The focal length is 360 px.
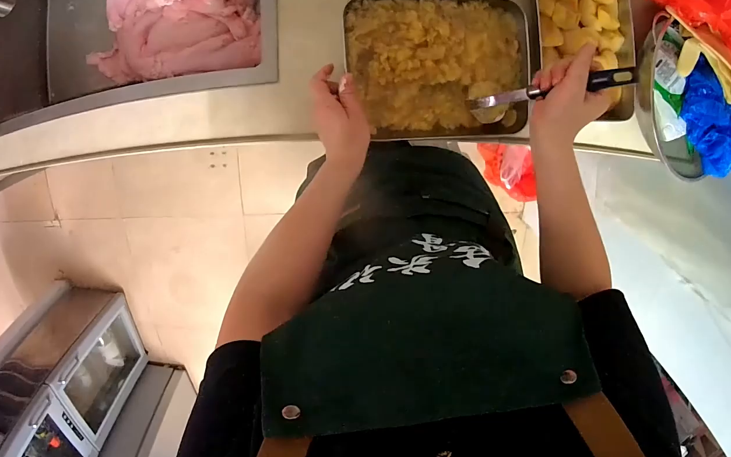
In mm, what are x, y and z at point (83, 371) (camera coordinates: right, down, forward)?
(-1351, 697, 1221)

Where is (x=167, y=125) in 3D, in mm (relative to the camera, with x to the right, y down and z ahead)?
(-300, -157, 470)

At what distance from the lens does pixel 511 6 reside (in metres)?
0.41

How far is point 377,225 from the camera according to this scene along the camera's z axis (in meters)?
0.45

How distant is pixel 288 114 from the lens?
485mm

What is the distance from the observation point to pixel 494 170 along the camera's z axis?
110.3 cm

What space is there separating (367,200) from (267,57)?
251mm

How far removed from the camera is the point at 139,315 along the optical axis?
1520 millimetres

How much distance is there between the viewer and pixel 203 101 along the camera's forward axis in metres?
0.47

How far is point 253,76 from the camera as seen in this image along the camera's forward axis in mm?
458

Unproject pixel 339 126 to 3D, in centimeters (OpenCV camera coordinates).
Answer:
(-3.1, -12.1, 41.6)

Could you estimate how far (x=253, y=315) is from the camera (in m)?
0.32

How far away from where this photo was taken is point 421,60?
43.9cm

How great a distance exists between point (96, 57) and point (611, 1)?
996mm
